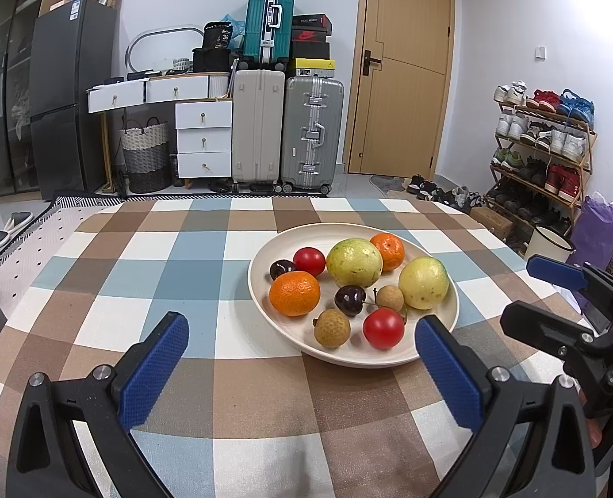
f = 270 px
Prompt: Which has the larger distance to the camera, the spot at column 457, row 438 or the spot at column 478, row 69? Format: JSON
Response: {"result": "spot at column 478, row 69"}

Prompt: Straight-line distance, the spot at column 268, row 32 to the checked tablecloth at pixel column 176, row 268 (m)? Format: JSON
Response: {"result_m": 1.75}

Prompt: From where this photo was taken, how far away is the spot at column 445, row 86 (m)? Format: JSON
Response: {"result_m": 2.09}

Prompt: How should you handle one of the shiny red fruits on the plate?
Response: Grip it gently and lift it slowly, since squeezing too hard could bruise or burst it.

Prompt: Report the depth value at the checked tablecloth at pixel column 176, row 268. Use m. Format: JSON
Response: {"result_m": 0.31}

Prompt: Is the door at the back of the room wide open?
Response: No, the door at the back is closed.

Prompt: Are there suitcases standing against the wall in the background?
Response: Yes, there are suitcases standing against the back wall.

